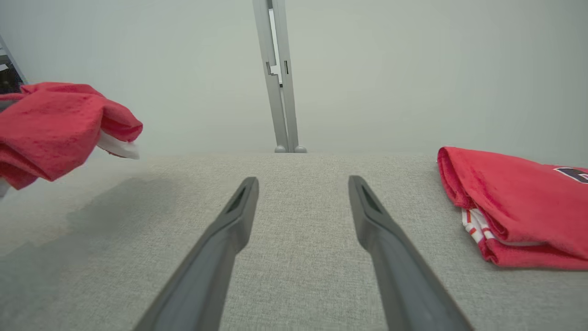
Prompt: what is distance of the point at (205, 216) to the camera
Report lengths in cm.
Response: 28.6 cm.

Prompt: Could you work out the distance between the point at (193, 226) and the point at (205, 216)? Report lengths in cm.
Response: 1.9 cm.

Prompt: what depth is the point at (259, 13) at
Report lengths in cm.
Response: 59.1 cm.

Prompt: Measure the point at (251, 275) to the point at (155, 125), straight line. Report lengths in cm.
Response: 83.3 cm.

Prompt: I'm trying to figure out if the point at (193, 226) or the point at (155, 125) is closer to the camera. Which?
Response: The point at (193, 226).

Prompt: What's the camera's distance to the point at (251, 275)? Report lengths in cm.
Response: 21.0 cm.

